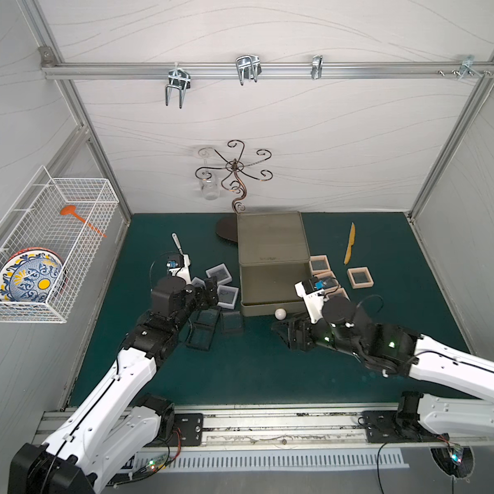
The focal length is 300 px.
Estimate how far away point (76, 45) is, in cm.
80.1
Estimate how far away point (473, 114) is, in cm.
91.8
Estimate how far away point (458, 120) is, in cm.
95.4
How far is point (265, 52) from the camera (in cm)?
81.1
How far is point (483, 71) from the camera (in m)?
0.808
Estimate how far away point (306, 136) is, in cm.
99.4
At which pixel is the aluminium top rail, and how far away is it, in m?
(51, 71), 0.787 m
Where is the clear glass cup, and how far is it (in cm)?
(210, 192), 105.5 cm
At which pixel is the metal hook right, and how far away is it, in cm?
(467, 66), 77.9 cm
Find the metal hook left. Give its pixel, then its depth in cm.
(181, 79), 80.1 cm
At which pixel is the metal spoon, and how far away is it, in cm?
(175, 236), 116.0 cm
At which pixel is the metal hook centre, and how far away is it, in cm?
(248, 66), 78.1 cm
